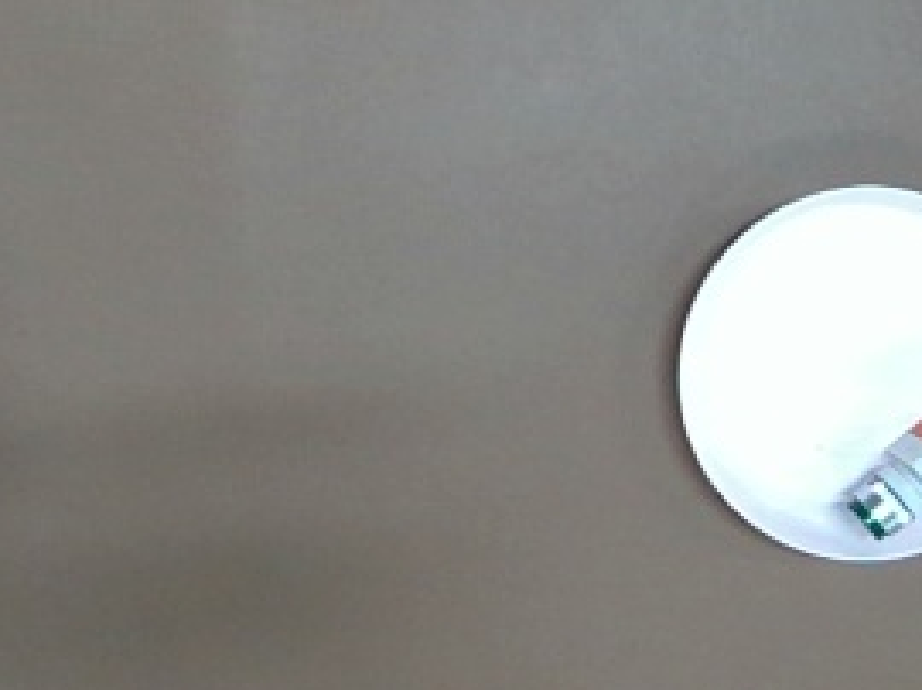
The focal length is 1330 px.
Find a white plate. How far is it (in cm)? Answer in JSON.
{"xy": [862, 312], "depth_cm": 65.1}
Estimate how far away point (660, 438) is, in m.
0.665
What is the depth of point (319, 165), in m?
0.664
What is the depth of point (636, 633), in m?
0.669
